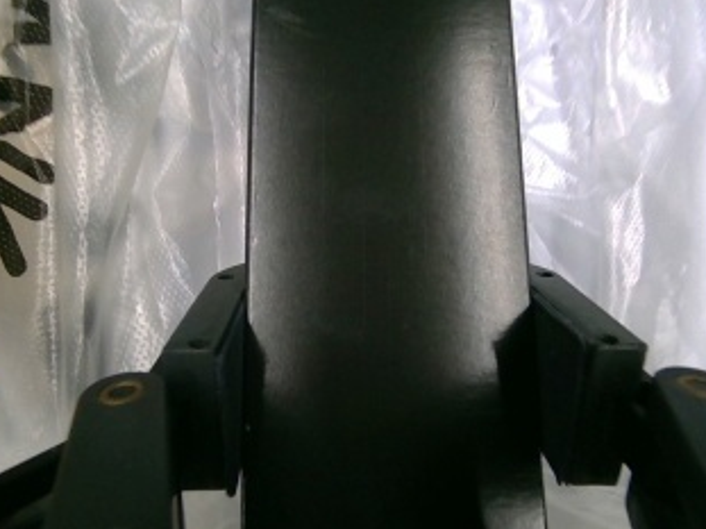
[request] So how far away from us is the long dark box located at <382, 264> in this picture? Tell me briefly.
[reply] About 7.9 cm from the camera.
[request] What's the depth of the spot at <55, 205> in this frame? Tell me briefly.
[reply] Maybe 12.0 cm.
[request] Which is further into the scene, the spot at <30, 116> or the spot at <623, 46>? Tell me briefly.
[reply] That's the spot at <623, 46>.
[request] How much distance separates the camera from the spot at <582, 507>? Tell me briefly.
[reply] The depth is 14.3 cm.
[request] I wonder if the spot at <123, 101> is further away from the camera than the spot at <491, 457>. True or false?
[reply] true
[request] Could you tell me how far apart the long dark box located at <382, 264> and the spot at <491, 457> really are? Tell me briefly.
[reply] That's roughly 3.4 cm.
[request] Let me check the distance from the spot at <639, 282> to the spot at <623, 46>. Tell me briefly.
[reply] Just about 7.3 cm.
